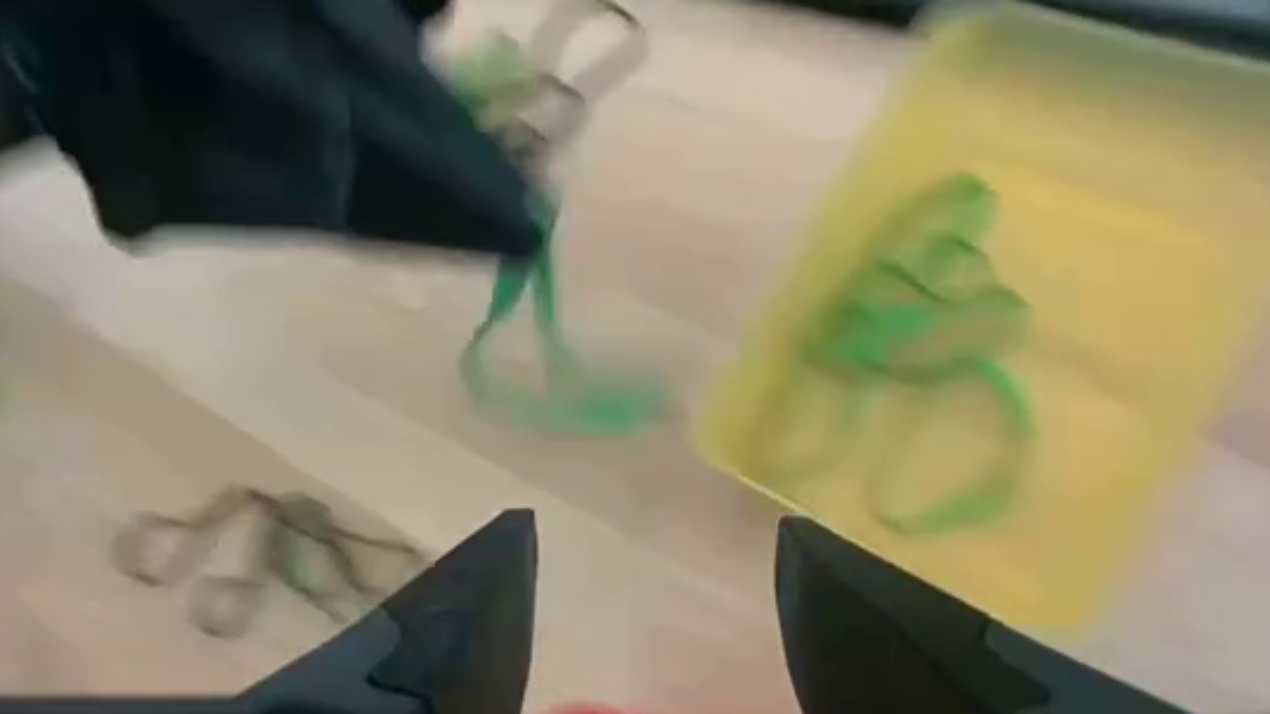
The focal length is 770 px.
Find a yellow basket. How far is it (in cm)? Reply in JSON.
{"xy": [1060, 263], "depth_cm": 28.8}
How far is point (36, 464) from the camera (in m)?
0.433
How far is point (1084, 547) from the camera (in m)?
0.262
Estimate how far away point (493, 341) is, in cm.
36.0
